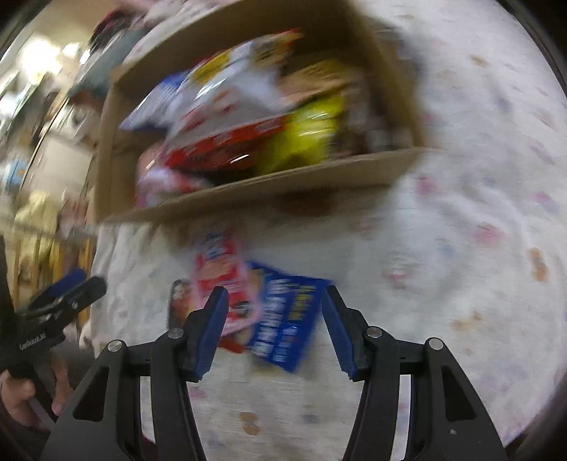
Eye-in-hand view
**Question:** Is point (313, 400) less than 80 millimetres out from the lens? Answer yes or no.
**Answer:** No

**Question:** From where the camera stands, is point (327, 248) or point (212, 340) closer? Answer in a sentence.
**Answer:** That's point (212, 340).

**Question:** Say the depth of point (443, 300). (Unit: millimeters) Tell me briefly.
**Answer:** 114 millimetres or so.

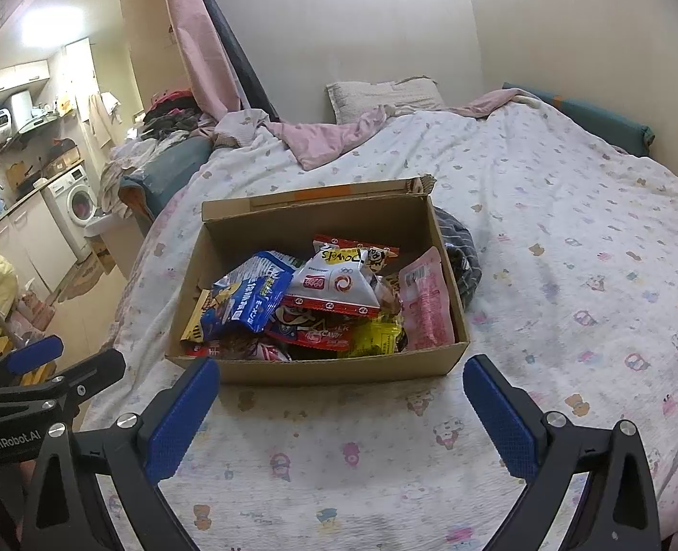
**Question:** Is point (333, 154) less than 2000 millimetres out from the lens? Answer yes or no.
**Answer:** Yes

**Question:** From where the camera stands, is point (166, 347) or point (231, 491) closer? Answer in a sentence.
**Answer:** That's point (231, 491).

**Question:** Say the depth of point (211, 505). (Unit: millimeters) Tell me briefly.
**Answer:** 198 millimetres or so.

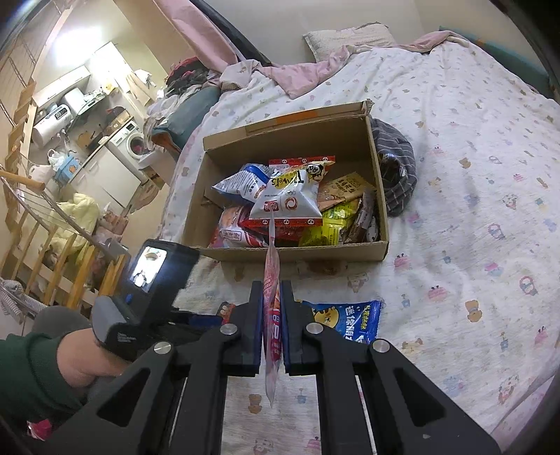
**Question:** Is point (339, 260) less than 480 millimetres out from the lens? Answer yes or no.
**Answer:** Yes

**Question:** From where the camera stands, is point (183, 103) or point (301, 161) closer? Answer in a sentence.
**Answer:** That's point (301, 161).

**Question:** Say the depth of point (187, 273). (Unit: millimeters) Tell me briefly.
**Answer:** 183 millimetres or so.

